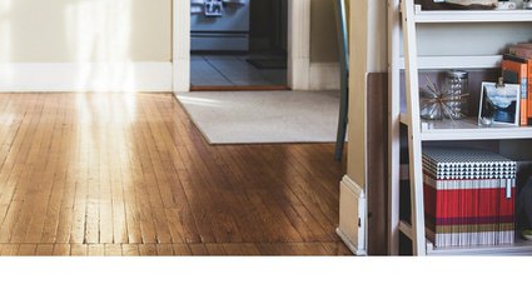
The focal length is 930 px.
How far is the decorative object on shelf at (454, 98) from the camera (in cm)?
319.9
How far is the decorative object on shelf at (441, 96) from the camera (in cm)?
319.1
